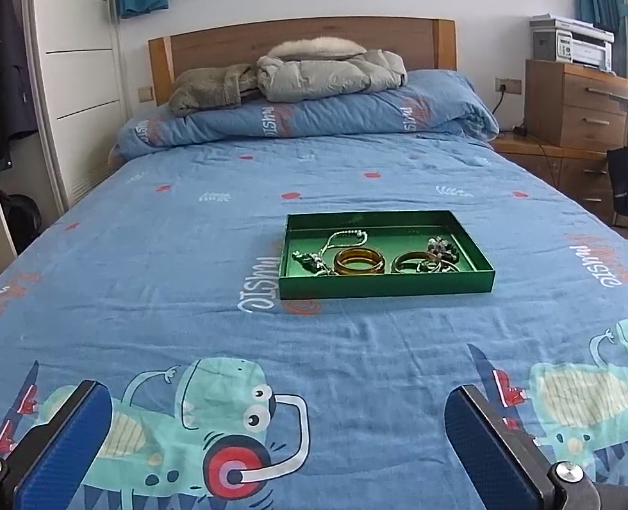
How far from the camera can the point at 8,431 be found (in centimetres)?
32.4

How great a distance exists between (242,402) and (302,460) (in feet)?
0.30

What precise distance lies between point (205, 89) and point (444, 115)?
96.6cm

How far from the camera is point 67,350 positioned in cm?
45.2

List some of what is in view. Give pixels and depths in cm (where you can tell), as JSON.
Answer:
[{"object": "blue bed cover", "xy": [334, 364], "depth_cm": 42.4}, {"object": "pale bead chain", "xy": [337, 240]}, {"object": "green tray", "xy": [386, 289], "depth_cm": 52.1}, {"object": "darker ring-shaped bangle", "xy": [410, 261]}]

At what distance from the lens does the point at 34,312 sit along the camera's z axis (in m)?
0.53

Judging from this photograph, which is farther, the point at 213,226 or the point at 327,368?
the point at 213,226

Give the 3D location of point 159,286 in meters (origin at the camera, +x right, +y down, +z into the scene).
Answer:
(-0.236, 0.048, 0.574)

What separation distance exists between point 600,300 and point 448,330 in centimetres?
27.5

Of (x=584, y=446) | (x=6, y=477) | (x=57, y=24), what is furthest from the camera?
(x=57, y=24)

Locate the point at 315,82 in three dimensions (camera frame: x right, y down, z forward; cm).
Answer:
(1.6, -66.6, 143.0)

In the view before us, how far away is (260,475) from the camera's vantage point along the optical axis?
310mm

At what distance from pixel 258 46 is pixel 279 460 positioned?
75.65 inches

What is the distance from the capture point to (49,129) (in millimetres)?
1290

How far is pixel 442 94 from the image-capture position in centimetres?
149.2

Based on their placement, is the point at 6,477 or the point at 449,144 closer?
the point at 6,477

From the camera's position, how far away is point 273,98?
1463 mm

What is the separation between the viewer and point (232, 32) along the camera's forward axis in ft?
5.71
